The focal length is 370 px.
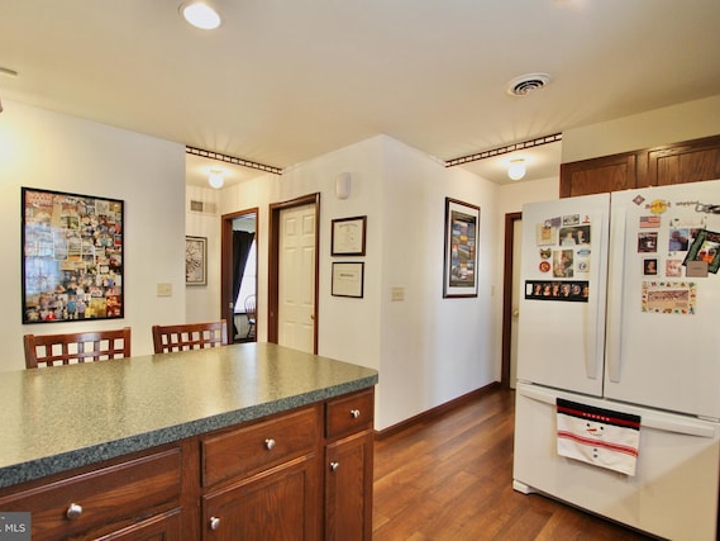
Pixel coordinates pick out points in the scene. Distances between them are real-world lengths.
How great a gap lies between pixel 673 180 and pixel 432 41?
1.64 meters

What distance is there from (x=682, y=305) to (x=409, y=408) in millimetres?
2069

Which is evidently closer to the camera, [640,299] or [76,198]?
[640,299]

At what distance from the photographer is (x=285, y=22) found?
161cm

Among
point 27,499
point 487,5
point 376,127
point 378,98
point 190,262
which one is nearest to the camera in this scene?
point 27,499

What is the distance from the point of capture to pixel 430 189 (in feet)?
11.3

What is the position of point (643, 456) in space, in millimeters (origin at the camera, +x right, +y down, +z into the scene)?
(1425, 937, 1932)

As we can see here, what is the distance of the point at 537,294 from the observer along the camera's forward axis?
2.28 meters

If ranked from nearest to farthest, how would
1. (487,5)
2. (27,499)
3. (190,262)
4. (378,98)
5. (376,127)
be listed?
(27,499) → (487,5) → (378,98) → (376,127) → (190,262)

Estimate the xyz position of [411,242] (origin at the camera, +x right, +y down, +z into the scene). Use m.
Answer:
(0.44, -0.24, 3.23)

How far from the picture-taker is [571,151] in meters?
2.75

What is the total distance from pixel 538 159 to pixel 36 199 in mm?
3982

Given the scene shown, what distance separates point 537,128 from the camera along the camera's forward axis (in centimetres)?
275

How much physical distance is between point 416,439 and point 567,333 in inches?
59.9

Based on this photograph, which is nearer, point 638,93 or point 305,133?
point 638,93

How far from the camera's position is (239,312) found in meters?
6.03

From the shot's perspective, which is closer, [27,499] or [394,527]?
[27,499]

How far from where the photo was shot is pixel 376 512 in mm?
2102

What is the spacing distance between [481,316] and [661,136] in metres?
2.31

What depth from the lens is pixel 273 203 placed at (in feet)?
12.9

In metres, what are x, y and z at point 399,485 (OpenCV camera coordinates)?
(0.24, 1.36, 2.38)

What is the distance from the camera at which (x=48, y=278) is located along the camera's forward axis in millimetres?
2495

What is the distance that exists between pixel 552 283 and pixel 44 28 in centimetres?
285
